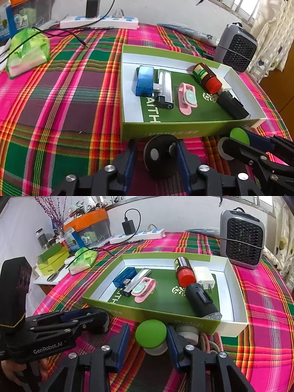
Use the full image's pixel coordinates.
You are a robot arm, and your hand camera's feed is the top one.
closest to cam between the green box near (177, 130) and the white power strip near (99, 22)? Tell me briefly.
Closer: the green box

Say which is nearer to the lens: the blue case near (144, 81) or the black charger near (92, 7). Tell me briefly.
Should be the blue case.

How wide is the blue case near (144, 81), for grasping purposes? Tell me briefly.
Approximately 2.2 cm.

The red-capped bottle near (207, 77) or the pink clip near (184, 99), farther from camera? Tell me briefly.
I'd go with the red-capped bottle.

